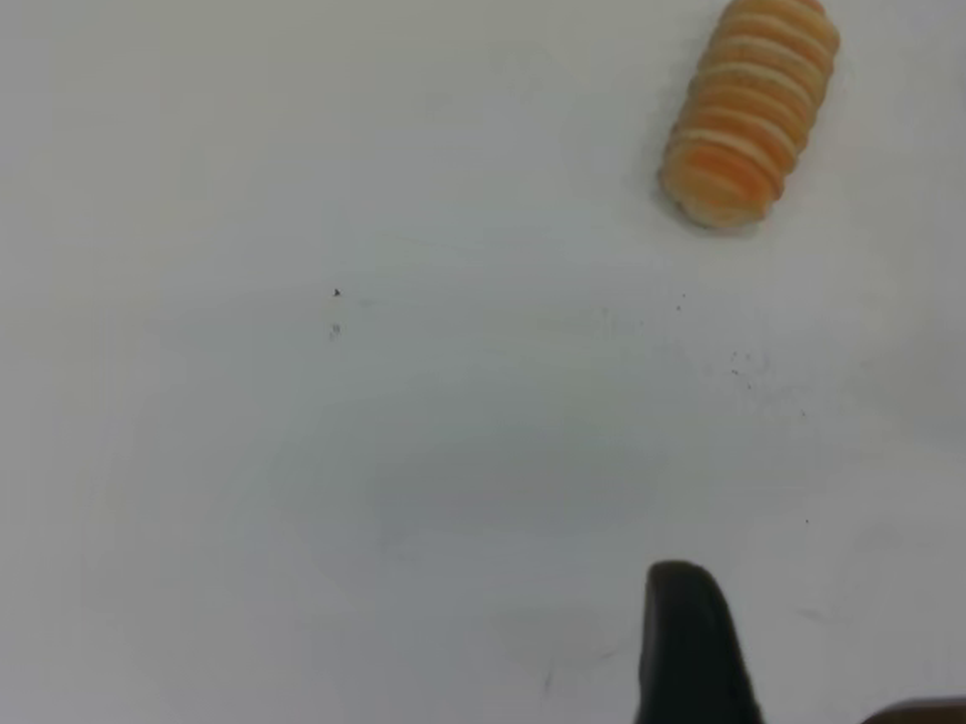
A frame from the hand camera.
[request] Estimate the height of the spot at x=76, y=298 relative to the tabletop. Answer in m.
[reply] 0.000
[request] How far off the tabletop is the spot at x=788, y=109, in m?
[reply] 0.033
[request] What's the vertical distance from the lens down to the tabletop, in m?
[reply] 0.424
